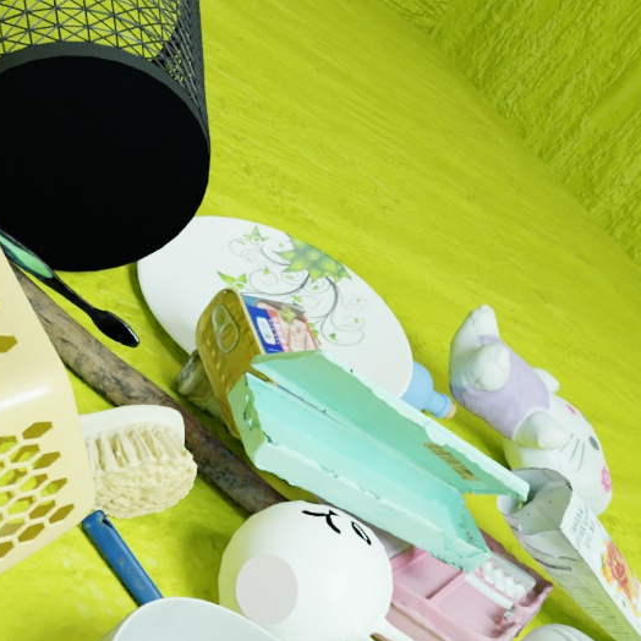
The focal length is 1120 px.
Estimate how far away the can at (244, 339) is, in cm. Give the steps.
Edge pixels: (304, 313), (218, 404)
Actual size ≈ 8.1 cm
Size in the image = √((304 − 218)² + (404 − 313)²) = 125 px
Distance = focal length × actual size ÷ size in the image = 1120 × 8.1 ÷ 125 = 72.6 cm
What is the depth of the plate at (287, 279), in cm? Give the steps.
Edge pixels: (136, 274), (405, 331)
Actual size ≈ 21.5 cm
Size in the image = √((405 − 136)² + (331 − 274)²) = 275 px
Distance = focal length × actual size ÷ size in the image = 1120 × 21.5 ÷ 275 = 87.6 cm
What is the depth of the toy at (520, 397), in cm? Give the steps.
Edge pixels: (457, 330), (604, 511)
Actual size ≈ 21.8 cm
Size in the image = √((604 − 457)² + (511 − 330)²) = 233 px
Distance = focal length × actual size ÷ size in the image = 1120 × 21.8 ÷ 233 = 104.8 cm
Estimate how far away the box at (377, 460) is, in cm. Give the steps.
Edge pixels: (229, 390), (490, 551)
Actual size ≈ 18.0 cm
Size in the image = √((490 − 229)² + (551 − 390)²) = 307 px
Distance = focal length × actual size ÷ size in the image = 1120 × 18.0 ÷ 307 = 65.7 cm
